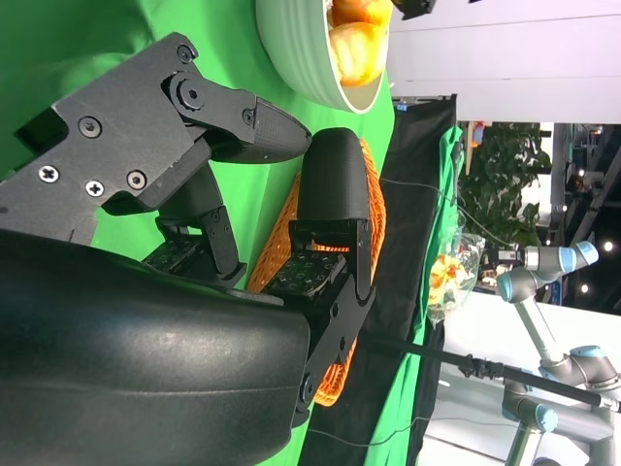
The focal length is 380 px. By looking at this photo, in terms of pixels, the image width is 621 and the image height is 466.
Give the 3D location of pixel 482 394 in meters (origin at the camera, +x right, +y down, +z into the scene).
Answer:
(0.680, 0.659, 1.515)

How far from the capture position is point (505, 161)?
4.226 meters

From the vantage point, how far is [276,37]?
1.124ft

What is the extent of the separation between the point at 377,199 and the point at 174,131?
45.3cm

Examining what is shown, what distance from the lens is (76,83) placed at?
22.1 cm

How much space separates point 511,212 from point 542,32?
233.9 centimetres

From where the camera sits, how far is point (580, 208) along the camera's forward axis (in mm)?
5696

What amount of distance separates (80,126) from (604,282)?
628.6cm

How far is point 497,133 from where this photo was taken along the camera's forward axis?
4.273 m

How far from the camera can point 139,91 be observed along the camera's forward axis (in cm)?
9.6

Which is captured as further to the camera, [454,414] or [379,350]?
[454,414]

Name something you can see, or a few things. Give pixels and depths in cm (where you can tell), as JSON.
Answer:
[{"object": "bowl", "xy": [300, 59], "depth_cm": 34.3}, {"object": "basket", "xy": [375, 193]}]

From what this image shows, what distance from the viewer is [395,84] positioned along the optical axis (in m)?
2.708

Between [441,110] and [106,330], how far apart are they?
1279 millimetres

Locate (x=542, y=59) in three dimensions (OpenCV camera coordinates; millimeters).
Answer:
(1333, -1008, 2179)

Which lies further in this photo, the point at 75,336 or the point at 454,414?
the point at 454,414

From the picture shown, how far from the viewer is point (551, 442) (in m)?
1.441

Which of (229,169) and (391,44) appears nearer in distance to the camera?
(229,169)
